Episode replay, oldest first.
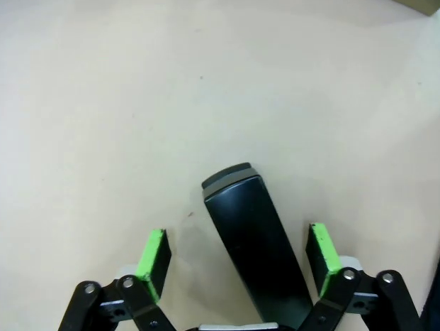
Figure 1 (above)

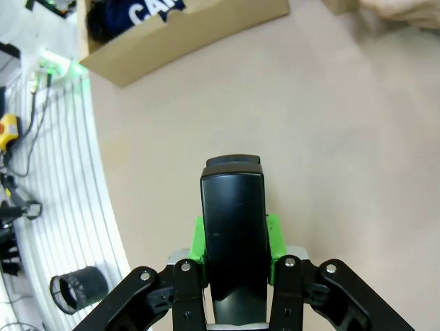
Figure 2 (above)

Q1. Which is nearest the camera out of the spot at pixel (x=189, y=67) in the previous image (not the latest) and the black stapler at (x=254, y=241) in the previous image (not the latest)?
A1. the black stapler at (x=254, y=241) in the previous image (not the latest)

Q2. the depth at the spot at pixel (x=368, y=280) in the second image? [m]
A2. 0.222 m

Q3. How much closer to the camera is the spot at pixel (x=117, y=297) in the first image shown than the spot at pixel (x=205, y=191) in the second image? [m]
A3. 0.024 m

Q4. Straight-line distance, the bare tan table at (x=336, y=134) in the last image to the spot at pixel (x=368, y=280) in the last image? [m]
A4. 0.158 m

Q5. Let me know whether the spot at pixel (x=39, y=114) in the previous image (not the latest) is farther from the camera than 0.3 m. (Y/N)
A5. N

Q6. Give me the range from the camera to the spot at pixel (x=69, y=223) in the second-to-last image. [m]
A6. 0.160 m

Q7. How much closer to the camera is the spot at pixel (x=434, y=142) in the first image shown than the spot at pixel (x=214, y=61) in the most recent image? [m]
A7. 0.138 m

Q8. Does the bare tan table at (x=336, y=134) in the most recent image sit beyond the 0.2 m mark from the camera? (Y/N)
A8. Y

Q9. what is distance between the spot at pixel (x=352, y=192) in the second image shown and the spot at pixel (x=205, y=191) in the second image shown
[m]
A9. 0.189 m

